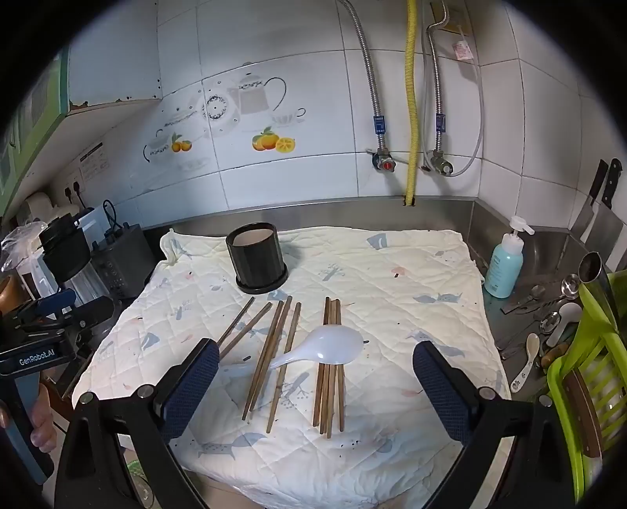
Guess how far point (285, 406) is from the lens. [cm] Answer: 27.5 cm
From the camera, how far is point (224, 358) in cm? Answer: 34.8 cm
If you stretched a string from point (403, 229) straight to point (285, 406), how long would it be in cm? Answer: 47.4 cm
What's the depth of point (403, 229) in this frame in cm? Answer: 56.2 cm
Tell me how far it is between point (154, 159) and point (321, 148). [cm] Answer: 46.1 cm
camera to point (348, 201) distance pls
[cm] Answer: 53.7 cm
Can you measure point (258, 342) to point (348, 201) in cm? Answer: 36.5 cm
